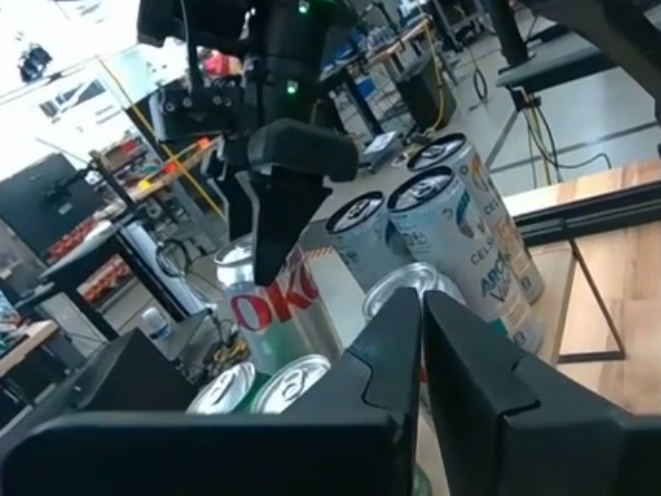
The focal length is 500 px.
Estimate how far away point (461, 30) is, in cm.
531.1
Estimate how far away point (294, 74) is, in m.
0.350
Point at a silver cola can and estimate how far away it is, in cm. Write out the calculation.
Position in the image: (280, 311)
Endpoints: (234, 320), (315, 286)
Size in pixels = √((315 - 234)² + (320 - 286)²) = 88 px
Actual size ≈ 6.1 cm
Depth = focal length × actual size / size in pixels = 500 × 6.1 / 88 = 34.7 cm
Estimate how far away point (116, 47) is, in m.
4.458
